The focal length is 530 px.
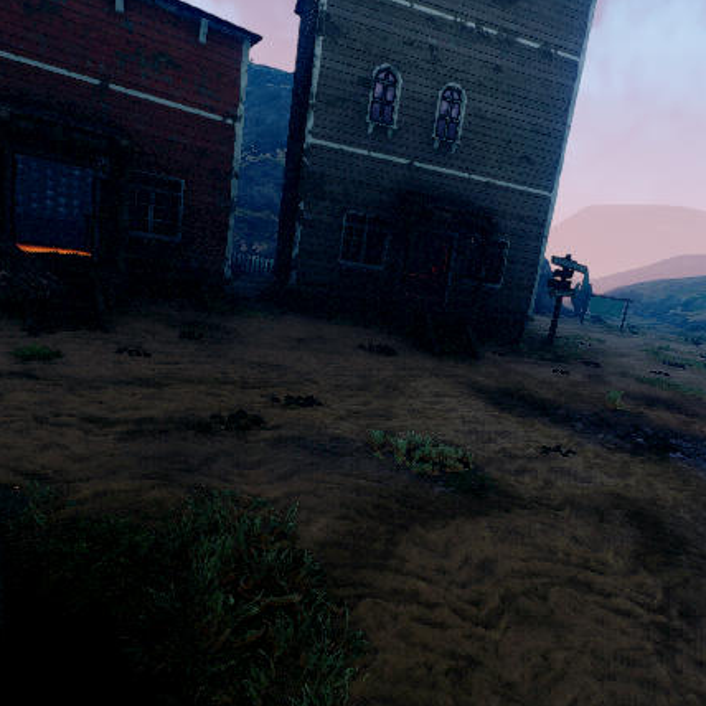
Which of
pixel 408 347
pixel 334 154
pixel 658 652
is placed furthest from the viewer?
pixel 334 154

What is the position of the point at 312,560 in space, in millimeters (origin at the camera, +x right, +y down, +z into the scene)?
(-276, 1462, 3701)

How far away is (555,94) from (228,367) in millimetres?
13682

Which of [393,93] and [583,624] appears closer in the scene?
[583,624]

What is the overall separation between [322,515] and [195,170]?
39.4 feet

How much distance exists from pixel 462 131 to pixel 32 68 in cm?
1066

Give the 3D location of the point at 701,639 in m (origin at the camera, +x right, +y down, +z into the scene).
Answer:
(2.34, 1.92, 3.24)

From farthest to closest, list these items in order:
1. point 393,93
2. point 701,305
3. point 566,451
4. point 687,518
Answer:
point 701,305 > point 393,93 > point 566,451 > point 687,518

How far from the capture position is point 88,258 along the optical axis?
15032 mm

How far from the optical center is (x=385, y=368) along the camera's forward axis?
1067 centimetres

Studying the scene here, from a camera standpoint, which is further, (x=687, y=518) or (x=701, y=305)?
(x=701, y=305)

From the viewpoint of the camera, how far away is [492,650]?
298 cm

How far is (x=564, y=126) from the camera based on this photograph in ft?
53.8

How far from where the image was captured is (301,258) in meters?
15.7

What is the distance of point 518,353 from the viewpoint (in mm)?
15825

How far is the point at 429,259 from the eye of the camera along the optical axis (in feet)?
76.1

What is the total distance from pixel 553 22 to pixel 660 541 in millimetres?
16449

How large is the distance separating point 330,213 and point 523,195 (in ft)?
20.4

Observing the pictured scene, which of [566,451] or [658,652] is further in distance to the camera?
[566,451]

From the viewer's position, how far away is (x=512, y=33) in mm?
15548

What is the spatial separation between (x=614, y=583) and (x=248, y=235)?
34382 mm

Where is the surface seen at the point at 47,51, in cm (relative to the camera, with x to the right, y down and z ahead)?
(-636, -630, 1214)

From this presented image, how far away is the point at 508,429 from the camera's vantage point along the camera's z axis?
24.2ft
